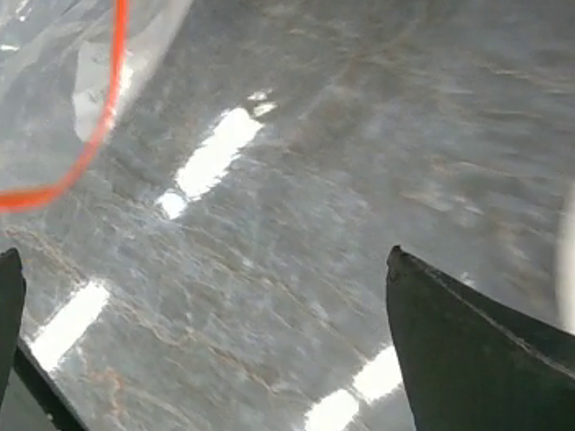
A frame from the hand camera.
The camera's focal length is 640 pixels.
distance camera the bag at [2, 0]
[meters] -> I'd say 0.349 m.
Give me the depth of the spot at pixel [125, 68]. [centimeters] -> Roughly 32.9 cm from the viewpoint.
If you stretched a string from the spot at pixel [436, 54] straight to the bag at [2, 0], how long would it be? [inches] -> approx 9.7 in
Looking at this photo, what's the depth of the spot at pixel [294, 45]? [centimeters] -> Maybe 29.7 cm.
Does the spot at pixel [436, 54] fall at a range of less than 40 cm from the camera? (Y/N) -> Y.
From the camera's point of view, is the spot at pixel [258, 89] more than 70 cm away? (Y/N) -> N.
